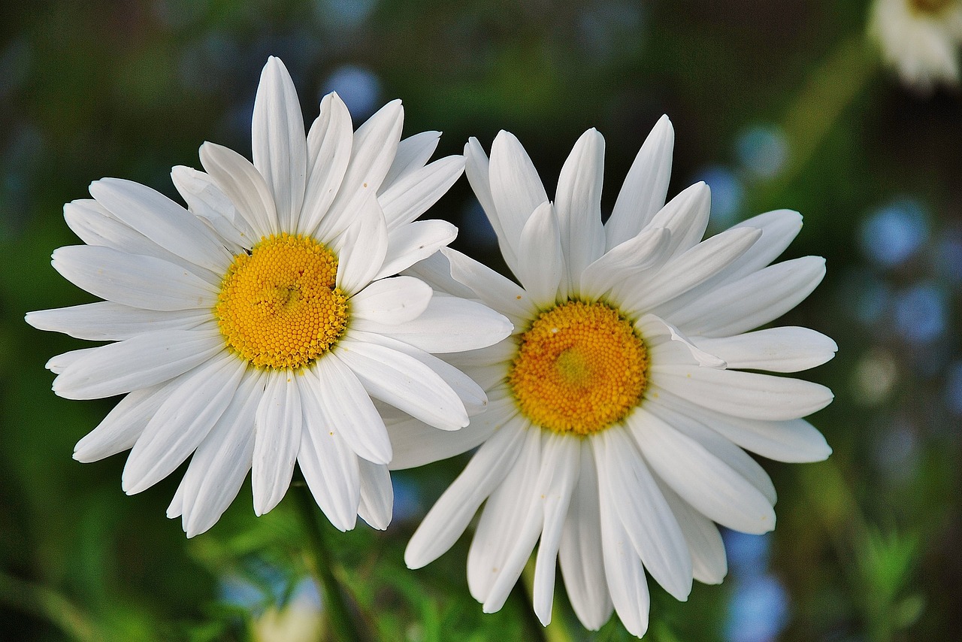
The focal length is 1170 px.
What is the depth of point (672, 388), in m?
0.143
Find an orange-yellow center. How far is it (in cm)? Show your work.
Pixel: (282, 302)
Endpoints: (252, 363), (313, 239)
Size in pixels = √((313 − 252)² + (363 − 239)²) = 138 px
Real size ≈ 1.6 cm
Distance from the camera = focal length × real size / size in pixels = 1170 × 1.6 / 138 = 13.6 cm
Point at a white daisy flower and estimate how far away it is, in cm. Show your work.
Pixel: (270, 312)
Endpoints: (77, 458), (462, 158)
Size in pixels = √((462 − 77)² + (458 − 158)²) = 488 px
Real size ≈ 5.5 cm
Distance from the camera = focal length × real size / size in pixels = 1170 × 5.5 / 488 = 13.2 cm
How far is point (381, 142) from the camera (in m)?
0.131
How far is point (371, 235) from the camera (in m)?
0.125
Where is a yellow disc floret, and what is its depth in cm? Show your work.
Pixel: (579, 369)
Endpoints: (521, 410), (633, 330)
Size in pixels = √((633 − 521)² + (410 − 330)²) = 138 px
Real size ≈ 1.7 cm
Distance from the camera = focal length × real size / size in pixels = 1170 × 1.7 / 138 = 14.4 cm
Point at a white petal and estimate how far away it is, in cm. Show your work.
Pixel: (585, 549)
Endpoints: (583, 442), (589, 628)
Size in pixels = √((589 − 583)² + (628 − 442)²) = 186 px
Real size ≈ 2.3 cm
Distance from the camera = focal length × real size / size in pixels = 1170 × 2.3 / 186 = 14.5 cm
